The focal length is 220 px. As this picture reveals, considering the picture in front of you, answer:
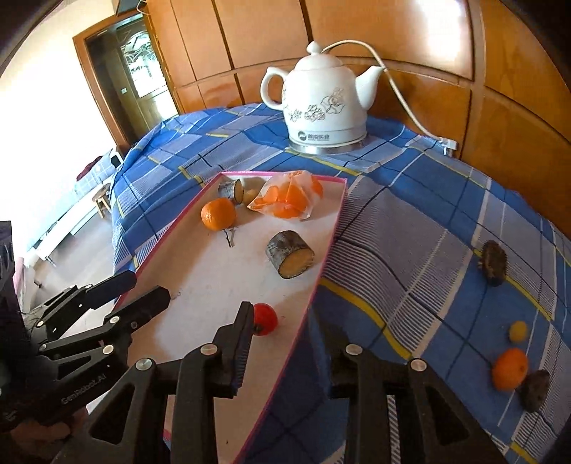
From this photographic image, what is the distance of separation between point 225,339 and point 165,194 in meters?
0.324

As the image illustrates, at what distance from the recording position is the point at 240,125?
1.777 feet

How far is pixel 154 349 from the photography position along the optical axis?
17.6cm

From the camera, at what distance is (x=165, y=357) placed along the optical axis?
17.0 cm

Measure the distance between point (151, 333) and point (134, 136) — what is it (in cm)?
442.8

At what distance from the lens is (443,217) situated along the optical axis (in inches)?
8.46

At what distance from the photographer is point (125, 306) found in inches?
4.42

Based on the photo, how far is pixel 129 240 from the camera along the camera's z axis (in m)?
0.278

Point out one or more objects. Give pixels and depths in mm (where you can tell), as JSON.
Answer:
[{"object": "red tomato", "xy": [267, 319], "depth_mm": 159}, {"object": "white kettle", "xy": [321, 104], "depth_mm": 275}, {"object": "small yellow fruit", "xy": [518, 331]}]

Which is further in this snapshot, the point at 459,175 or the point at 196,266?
the point at 459,175

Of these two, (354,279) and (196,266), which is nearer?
(354,279)

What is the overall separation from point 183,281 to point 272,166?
8.96 inches

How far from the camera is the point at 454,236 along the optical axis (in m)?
0.197

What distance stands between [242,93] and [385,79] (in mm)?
572

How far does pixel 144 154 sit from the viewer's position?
0.627m

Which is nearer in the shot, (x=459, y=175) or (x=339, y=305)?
(x=339, y=305)

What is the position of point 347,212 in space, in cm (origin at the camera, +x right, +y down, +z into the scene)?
(7.6, -4.2, 24.1)

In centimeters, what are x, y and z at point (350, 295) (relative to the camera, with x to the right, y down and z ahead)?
(5.7, 3.8, 16.9)
